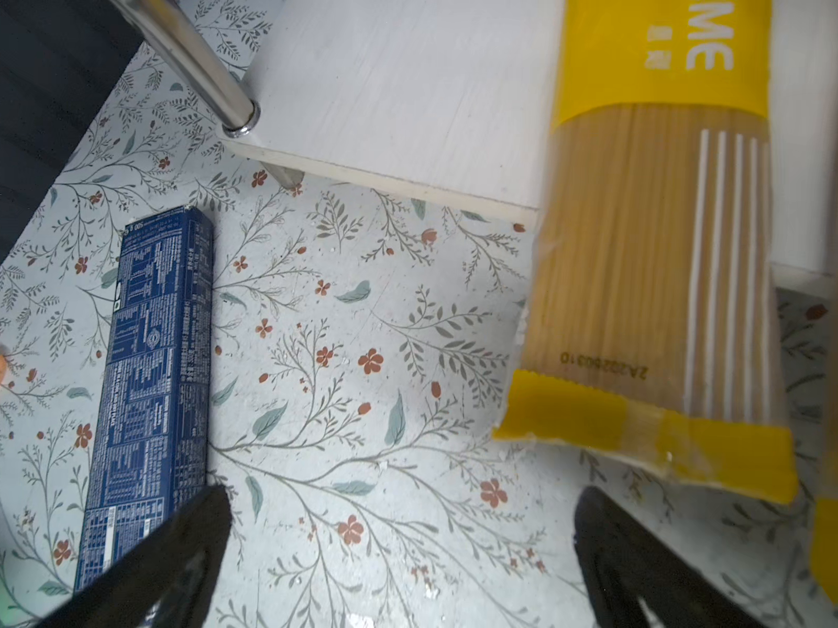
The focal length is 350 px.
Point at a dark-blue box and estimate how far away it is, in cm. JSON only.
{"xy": [149, 456], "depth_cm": 22.9}
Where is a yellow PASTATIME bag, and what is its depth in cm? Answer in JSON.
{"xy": [648, 378], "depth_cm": 11.5}
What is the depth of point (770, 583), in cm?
15.8
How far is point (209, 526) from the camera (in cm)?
8.4
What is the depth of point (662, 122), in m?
0.137
